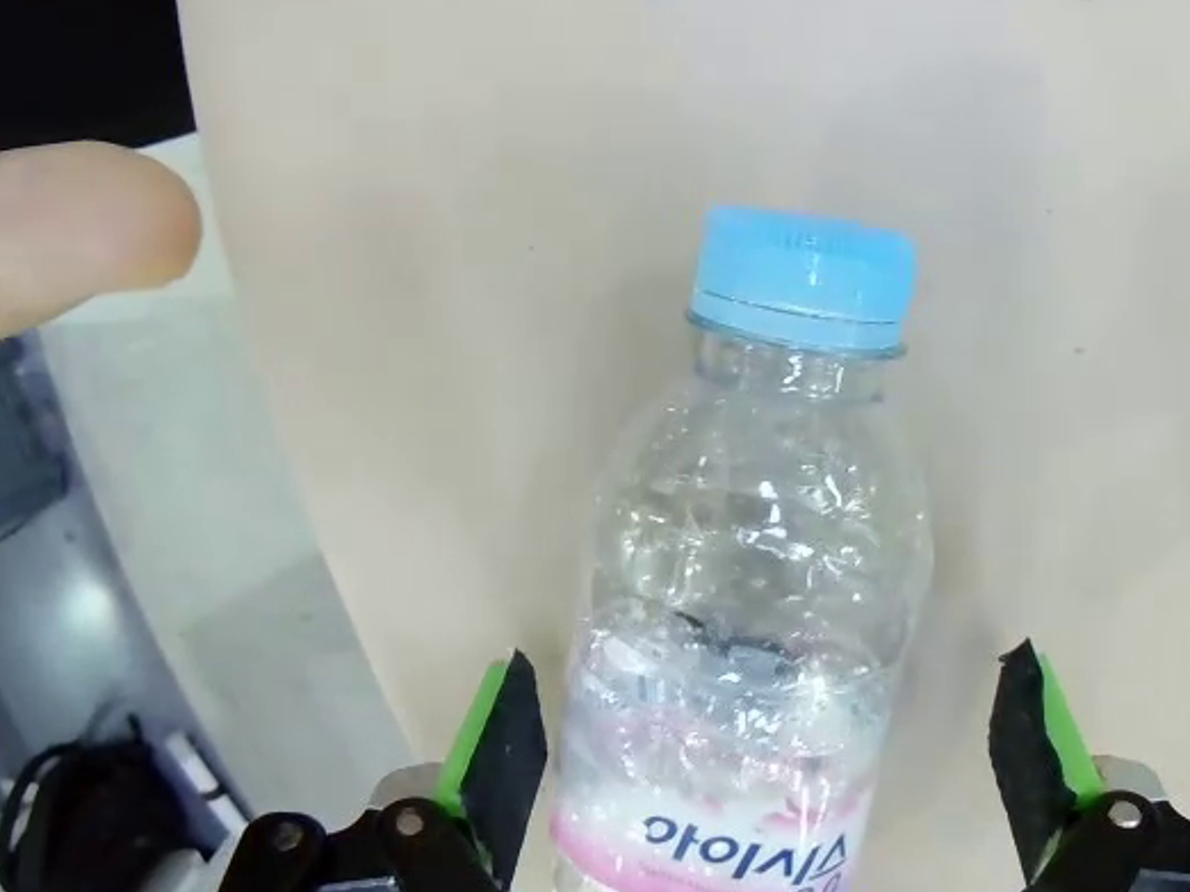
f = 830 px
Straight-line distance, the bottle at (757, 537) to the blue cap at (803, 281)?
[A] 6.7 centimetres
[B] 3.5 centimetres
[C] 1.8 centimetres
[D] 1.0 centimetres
[B]
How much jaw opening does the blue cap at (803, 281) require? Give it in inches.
0.7 inches.
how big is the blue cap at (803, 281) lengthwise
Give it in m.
0.029 metres.
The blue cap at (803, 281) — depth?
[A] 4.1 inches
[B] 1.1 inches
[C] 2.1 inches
[A]
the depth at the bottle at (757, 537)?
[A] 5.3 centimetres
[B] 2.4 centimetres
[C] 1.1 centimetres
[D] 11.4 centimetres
[D]
